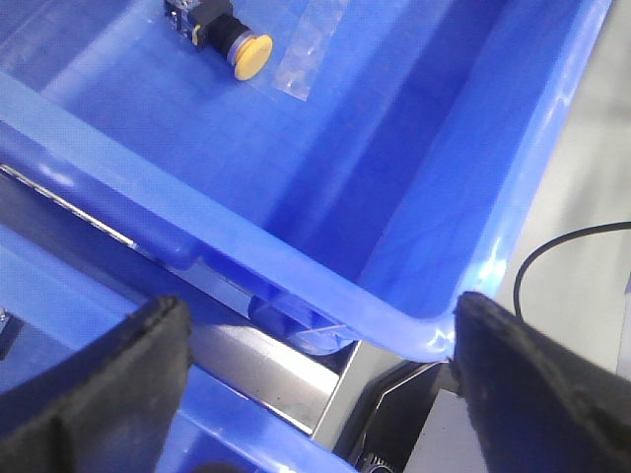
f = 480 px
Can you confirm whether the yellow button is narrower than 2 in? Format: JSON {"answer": true}
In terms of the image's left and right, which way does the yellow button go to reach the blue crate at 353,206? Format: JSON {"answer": "right"}
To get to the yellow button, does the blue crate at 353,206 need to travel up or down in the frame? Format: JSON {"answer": "up"}
